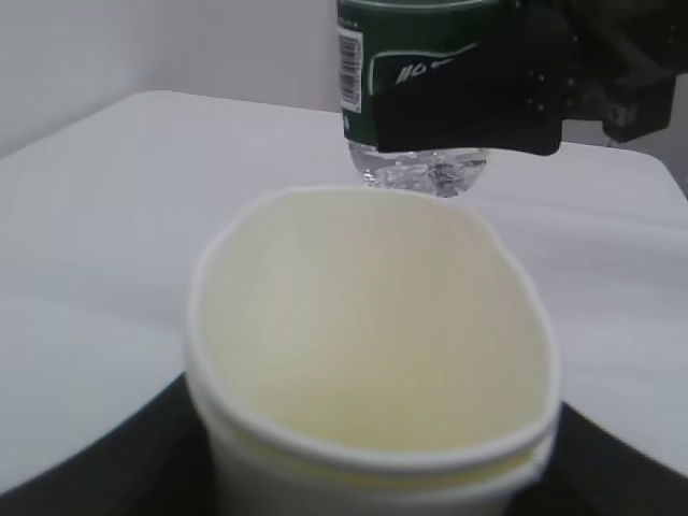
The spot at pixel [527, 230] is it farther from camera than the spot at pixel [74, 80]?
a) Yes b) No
b
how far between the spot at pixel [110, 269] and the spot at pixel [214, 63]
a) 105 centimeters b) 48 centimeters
b
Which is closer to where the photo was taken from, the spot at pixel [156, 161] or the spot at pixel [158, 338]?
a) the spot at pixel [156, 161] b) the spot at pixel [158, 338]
b
